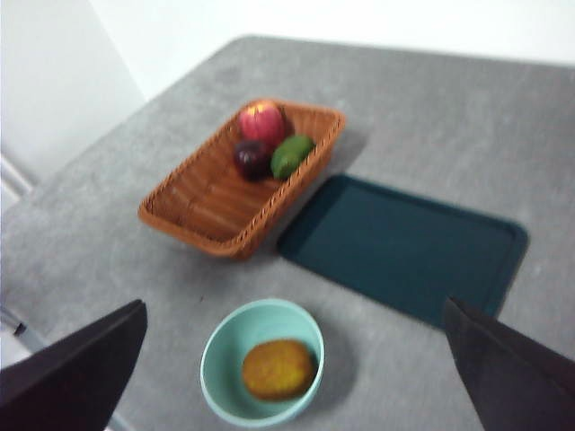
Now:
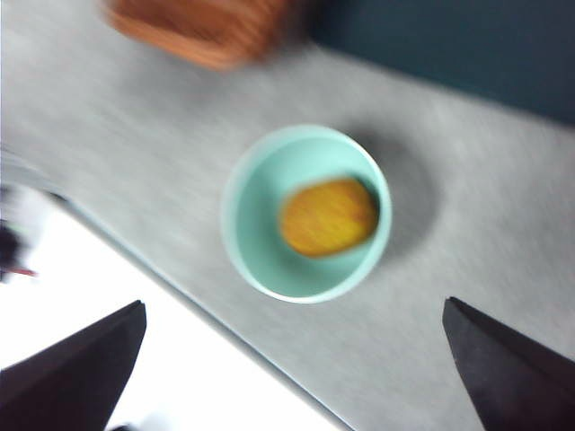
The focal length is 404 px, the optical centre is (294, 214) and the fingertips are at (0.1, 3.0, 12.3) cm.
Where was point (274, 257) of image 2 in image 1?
[229, 397]
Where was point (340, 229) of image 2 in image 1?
[287, 372]
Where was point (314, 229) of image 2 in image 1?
[268, 371]
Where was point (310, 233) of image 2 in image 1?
[264, 373]
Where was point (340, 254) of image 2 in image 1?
[281, 400]
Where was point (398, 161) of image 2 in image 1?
[331, 339]
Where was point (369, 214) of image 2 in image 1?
[309, 367]
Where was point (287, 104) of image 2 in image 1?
[257, 290]
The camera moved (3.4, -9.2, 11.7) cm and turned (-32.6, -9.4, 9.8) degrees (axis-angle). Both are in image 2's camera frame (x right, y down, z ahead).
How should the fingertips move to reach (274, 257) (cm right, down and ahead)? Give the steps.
In image 1: (229, 397)
Lens distortion: small
Corrected for the turn = (229, 397) rotated by (32.6, 9.4, -9.8) degrees = (310, 158)
Disparity in y = 158 - 257 = -99 px
Pixels from centre = 158 - 214 = -56 px
Depth = (focal length * move down - pixels from centre * move ahead) / disparity = (404 * (-9.2) - (-56) * 11.7) / (-99) = (-3716.8 - (-655.2)) / (-99) = -3061.6 / (-99) = 30.9 cm
Right of the camera = (x - centre x) * depth / focal length = (274 - 294) * 30.9 / 404 = -1.5 cm
Down from the camera = (y - centre y) * depth / focal length = (257 - 214) * 30.9 / 404 = 3.3 cm
Offset = (right, down, depth) - fingertips = (-1.5, 3.3, 30.9) - (0.1, 3.0, 12.3) = (-1.6, 0.3, 18.6) cm
Between the fingers? no
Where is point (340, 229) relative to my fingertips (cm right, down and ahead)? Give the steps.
In image 1: (287, 372)
Lens distortion: small
Corrected for the turn = (287, 372) rotated by (32.6, 9.4, -9.8) degrees = (360, 128)
Disparity in y = 128 - 229 = -101 px
Pixels from centre = 128 - 214 = -86 px
Depth = (focal length * move down - pixels from centre * move ahead) / disparity = (404 * (-9.2) - (-86) * 11.7) / (-101) = (-3716.8 - (-1006.2)) / (-101) = -2710.6 / (-101) = 26.8 cm
Right of the camera = (x - centre x) * depth / focal length = (340 - 294) * 26.8 / 404 = 3.1 cm
Down from the camera = (y - centre y) * depth / focal length = (229 - 214) * 26.8 / 404 = 1.0 cm
Offset = (right, down, depth) - fingertips = (3.1, 1.0, 26.8) - (0.1, 3.0, 12.3) = (3.0, -2.0, 14.5) cm
Between the fingers? no
